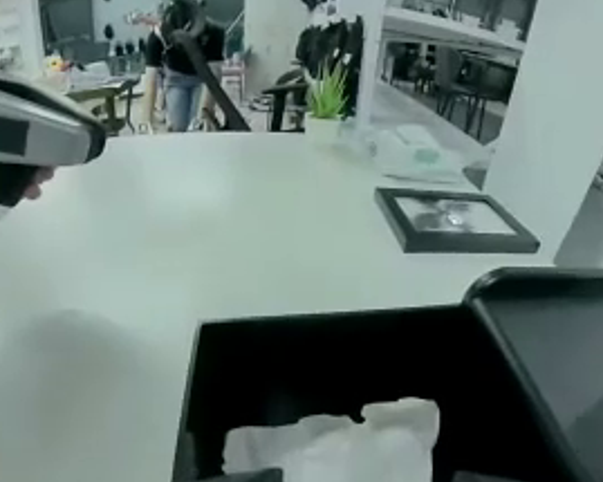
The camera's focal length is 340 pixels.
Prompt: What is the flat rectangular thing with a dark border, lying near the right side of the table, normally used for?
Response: It looks like a picture frame, which is normally used to display a photo or print.

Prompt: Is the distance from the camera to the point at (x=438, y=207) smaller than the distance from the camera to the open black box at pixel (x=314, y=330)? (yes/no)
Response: no

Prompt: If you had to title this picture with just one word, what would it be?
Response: Tabletop

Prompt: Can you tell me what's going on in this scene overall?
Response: A white table holds an open black container with something crumpled and white inside, along with a dark picture frame, a small potted plant and a soft white packet. A hand holding a grey and black device reaches in from the left. Behind the table, a person in a dark top stands in a cluttered room with dark clothing hanging up and shelves to the side.

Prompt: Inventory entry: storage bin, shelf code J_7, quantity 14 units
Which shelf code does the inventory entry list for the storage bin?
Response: The shelf code listed is J_7.

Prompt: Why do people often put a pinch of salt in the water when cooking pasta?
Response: They add salt so the pasta takes on flavor as it cooks.

